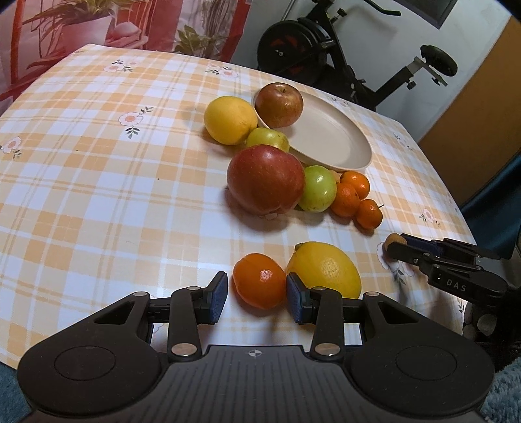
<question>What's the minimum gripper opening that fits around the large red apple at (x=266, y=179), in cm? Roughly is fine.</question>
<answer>7</answer>
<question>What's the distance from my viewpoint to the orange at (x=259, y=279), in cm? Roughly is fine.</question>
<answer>15</answer>
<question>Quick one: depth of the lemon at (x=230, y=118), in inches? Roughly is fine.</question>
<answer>9</answer>
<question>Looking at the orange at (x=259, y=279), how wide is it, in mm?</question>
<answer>39</answer>
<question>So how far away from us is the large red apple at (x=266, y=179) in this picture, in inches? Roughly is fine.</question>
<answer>8</answer>
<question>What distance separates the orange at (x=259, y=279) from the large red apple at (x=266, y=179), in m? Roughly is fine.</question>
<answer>0.08</answer>
